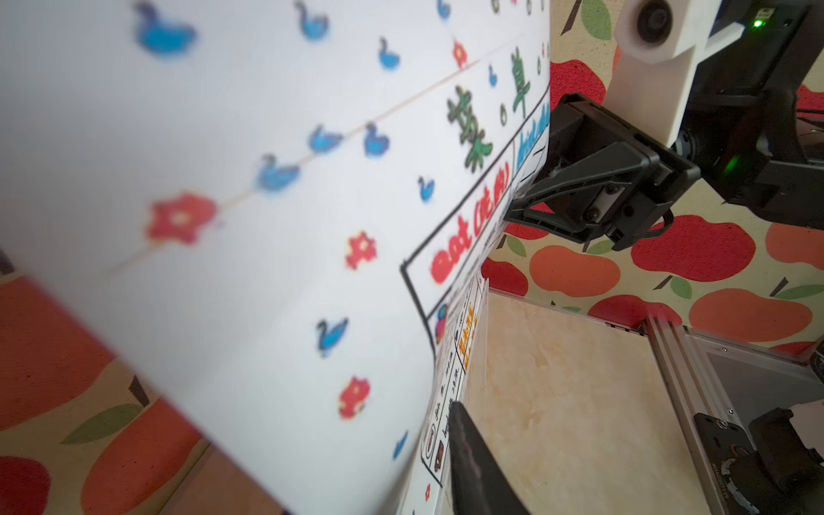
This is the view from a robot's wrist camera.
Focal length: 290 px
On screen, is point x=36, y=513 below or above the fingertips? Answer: below
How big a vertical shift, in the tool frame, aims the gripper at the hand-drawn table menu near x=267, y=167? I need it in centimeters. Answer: up: 7.9 cm
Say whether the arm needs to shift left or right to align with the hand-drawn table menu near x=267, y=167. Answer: left
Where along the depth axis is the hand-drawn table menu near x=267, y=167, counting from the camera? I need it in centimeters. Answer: 4.3 cm
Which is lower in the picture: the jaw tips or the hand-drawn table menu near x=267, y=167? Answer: the jaw tips
